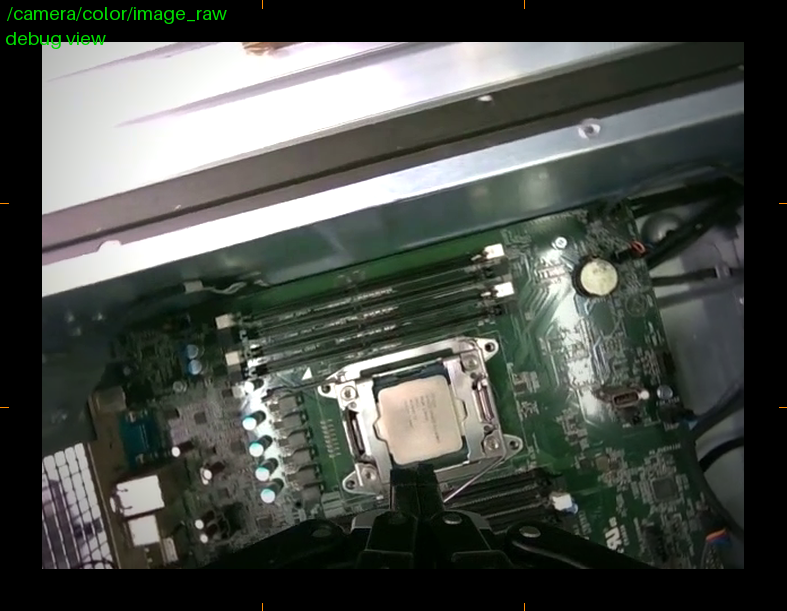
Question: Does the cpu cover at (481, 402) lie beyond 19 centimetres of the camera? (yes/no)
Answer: yes

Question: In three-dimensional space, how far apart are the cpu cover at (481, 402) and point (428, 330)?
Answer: 4.8 centimetres

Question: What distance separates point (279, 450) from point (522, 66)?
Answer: 27.4 centimetres

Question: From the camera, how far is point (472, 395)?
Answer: 24.3 centimetres

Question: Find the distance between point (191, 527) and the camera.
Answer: 25.0 centimetres

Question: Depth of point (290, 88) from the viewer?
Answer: 28.0 centimetres

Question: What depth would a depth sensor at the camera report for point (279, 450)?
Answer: 25.1 centimetres

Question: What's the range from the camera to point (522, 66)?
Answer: 28.1 centimetres

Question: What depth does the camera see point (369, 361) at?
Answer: 25.0 centimetres

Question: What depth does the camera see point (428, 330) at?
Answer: 24.9 centimetres

